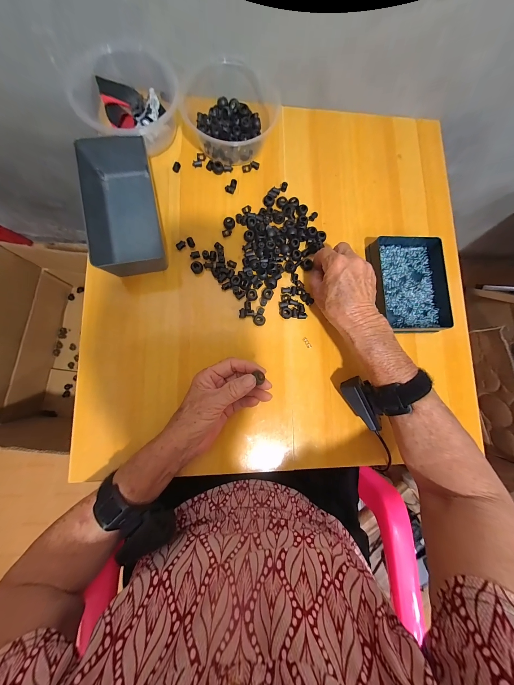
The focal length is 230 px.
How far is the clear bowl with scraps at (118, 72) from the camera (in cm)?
34.1
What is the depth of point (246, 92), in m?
0.346
